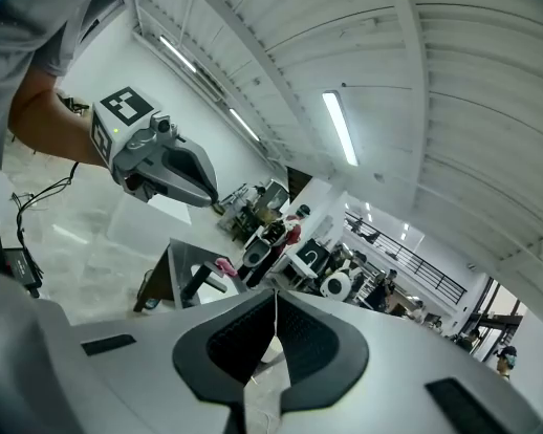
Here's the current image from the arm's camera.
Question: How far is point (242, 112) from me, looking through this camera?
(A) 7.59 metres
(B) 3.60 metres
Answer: (B) 3.60 metres

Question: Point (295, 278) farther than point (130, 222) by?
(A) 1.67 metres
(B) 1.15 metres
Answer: (A) 1.67 metres

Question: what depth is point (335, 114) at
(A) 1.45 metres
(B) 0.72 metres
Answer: (A) 1.45 metres

